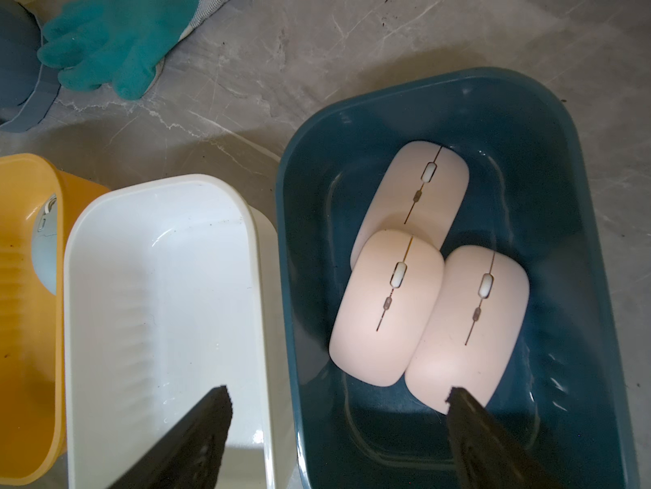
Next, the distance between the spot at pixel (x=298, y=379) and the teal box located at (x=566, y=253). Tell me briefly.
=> About 16.2 cm apart.
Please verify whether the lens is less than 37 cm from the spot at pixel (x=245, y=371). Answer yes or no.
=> Yes.
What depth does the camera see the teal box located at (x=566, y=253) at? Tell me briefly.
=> Roughly 14.5 cm from the viewpoint.
